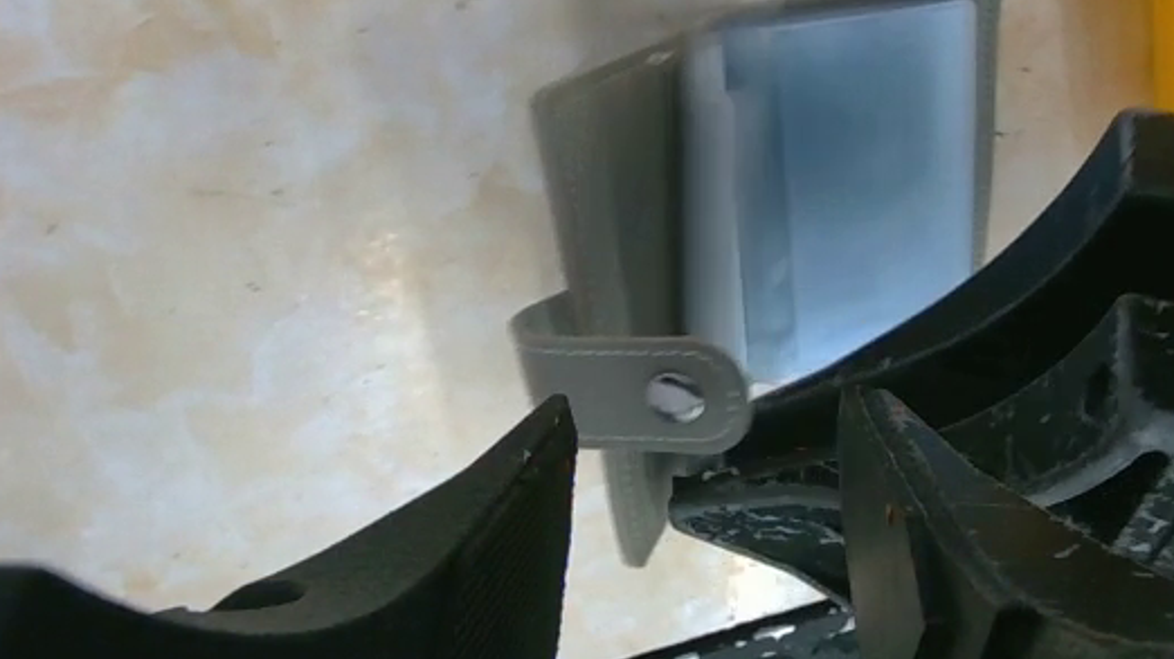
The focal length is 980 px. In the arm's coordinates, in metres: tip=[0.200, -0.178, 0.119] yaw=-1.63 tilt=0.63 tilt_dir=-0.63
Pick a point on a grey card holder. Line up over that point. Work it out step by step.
Grey card holder: at (765, 154)
Going straight down, the gripper lands at: (632, 310)
Gap right in the image ≈ 0.048 m
Gap up in the image ≈ 0.018 m
Image right, in the arm's axes = (cos(yaw), sin(yaw)) = (cos(-1.63), sin(-1.63)) = (-0.059, -0.998)
Image up, in the arm's axes = (-sin(yaw), cos(yaw)) = (0.998, -0.059)
Move = gap right × image right + gap up × image up = 0.048 × (-0.059, -0.998) + 0.018 × (0.998, -0.059) = (0.015, -0.049) m
New position = tip + move = (0.200, -0.178) + (0.015, -0.049) = (0.215, -0.227) m
Length of the move = √(0.015² + (-0.049)²) = 0.051 m
Already lined up (within 0.02 m)? 0.051 ≥ 0.02, so no
